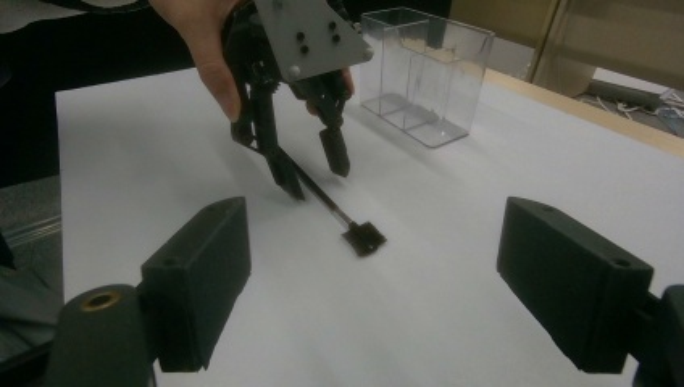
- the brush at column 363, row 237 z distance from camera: 10.1 inches
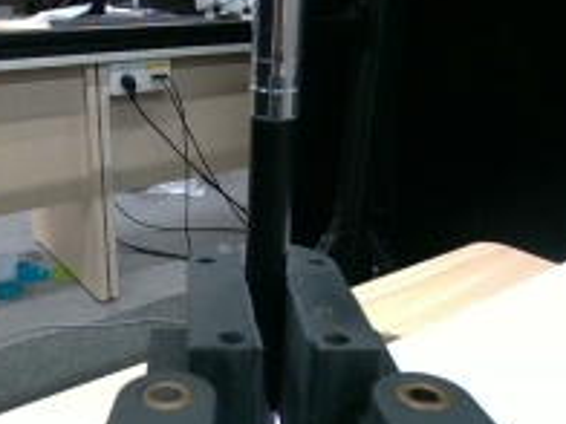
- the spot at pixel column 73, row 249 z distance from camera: 70.6 inches
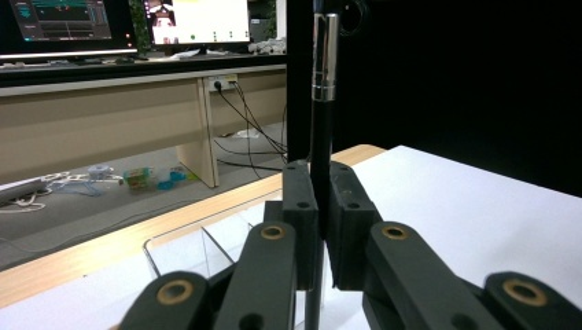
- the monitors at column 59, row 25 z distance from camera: 55.9 inches
